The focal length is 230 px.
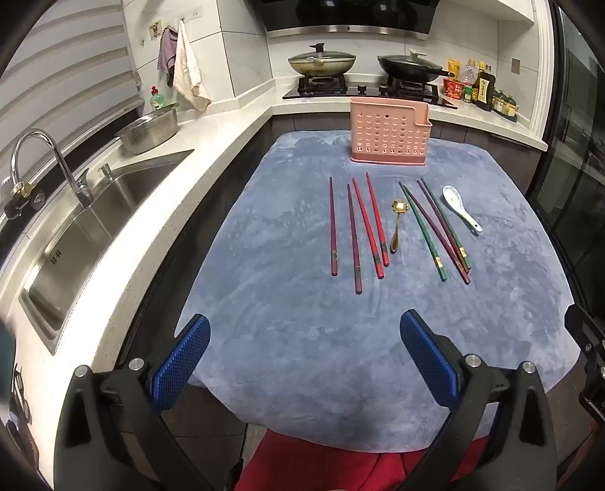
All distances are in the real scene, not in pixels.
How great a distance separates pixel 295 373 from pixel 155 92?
113.3 centimetres

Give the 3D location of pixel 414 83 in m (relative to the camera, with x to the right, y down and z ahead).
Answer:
(0.538, -0.784, 0.830)

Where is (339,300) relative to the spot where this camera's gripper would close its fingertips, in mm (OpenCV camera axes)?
(47, 36, 160)

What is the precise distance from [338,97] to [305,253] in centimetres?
76.1

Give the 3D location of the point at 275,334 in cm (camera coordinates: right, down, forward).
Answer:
(-3.4, 10.9, 26.9)

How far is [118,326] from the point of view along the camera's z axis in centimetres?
22.5

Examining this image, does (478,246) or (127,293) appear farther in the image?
(478,246)

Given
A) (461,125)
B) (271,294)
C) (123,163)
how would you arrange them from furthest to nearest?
(461,125), (123,163), (271,294)

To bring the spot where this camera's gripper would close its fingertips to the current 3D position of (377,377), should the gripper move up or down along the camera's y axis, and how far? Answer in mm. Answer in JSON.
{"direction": "down", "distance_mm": 112}

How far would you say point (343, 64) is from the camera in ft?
2.597

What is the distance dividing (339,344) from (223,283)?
0.186 meters

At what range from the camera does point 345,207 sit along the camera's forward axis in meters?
0.406

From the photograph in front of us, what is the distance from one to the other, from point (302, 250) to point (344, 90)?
893mm

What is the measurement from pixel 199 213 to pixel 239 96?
643 millimetres

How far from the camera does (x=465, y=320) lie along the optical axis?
24.0 cm

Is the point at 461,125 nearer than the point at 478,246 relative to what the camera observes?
No

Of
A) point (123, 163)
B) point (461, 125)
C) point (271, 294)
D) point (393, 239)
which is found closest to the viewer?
point (271, 294)

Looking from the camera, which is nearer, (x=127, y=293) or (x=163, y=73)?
(x=127, y=293)

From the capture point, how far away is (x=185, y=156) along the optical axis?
20.40 inches

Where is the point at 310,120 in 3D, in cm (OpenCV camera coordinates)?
(2.8, -48.6, 81.6)

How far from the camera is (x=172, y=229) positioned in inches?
13.88

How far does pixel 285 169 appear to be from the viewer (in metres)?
0.518

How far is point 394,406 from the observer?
0.629 feet

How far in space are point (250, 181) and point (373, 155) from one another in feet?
0.949

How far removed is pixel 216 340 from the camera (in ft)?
0.885

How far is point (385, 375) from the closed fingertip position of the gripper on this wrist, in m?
0.168

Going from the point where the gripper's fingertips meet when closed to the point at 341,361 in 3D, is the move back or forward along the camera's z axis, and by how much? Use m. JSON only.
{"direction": "forward", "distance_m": 0.107}
